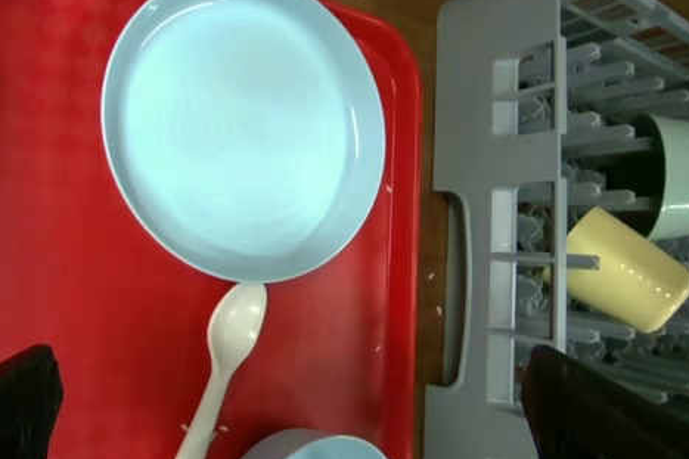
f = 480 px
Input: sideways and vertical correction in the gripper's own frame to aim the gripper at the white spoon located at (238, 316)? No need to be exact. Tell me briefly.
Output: Go 1 in left and 4 in down.
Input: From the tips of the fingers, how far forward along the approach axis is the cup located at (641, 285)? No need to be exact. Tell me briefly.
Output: Close to 8 in.
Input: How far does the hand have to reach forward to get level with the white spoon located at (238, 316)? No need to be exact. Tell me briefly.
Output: About 6 in, forward only.
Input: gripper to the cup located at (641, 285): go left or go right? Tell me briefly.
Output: From what I can see, right.
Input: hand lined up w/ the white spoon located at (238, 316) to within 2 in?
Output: nope
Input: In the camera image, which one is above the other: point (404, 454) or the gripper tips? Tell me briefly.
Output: In the camera image, the gripper tips are above point (404, 454).
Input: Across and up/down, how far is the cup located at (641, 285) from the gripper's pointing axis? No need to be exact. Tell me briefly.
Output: Shift 10 in right and 5 in down.
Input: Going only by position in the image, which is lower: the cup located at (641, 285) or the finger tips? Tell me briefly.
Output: In the image, the finger tips appear lower than the cup located at (641, 285).
